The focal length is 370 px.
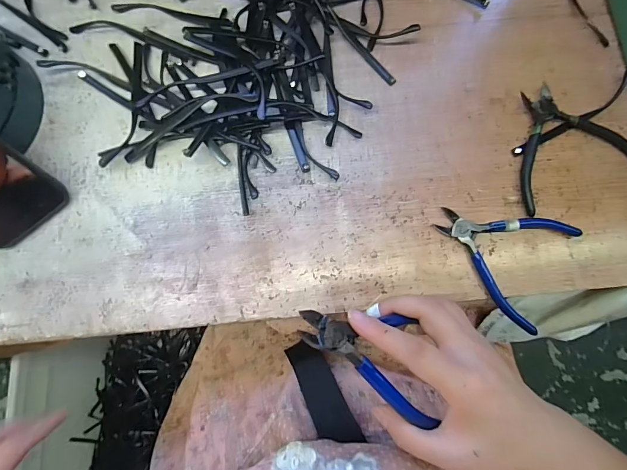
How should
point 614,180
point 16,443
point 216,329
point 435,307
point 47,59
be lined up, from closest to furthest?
point 435,307, point 16,443, point 614,180, point 47,59, point 216,329

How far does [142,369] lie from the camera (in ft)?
3.26

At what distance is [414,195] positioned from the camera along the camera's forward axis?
0.34 m

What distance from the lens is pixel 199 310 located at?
0.34 metres

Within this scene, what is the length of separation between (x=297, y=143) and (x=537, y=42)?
0.862 ft

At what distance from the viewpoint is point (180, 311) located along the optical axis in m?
0.34

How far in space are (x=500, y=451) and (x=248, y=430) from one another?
0.741ft

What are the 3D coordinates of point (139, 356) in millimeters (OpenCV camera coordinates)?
(-448, 310, 1020)

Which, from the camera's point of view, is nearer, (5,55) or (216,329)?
(5,55)

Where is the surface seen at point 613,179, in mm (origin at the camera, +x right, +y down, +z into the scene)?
(285, -53, 337)

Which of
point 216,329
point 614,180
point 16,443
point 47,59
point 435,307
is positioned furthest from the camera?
point 216,329

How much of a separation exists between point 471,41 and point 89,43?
0.39 metres

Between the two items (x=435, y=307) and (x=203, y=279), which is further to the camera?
(x=203, y=279)

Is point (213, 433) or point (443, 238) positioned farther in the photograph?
point (213, 433)

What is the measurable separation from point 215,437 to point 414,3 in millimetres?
479

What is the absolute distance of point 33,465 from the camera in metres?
0.81

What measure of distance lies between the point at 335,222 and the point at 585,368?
104.8cm

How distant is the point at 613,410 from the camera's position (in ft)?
3.25

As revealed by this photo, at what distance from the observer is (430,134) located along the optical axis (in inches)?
13.79

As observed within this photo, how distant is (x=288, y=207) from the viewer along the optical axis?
1.143 ft

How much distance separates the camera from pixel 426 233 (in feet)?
1.11

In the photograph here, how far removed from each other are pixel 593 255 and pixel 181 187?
0.38 meters

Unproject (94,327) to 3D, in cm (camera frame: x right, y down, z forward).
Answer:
(-19.0, 7.9, 34.4)
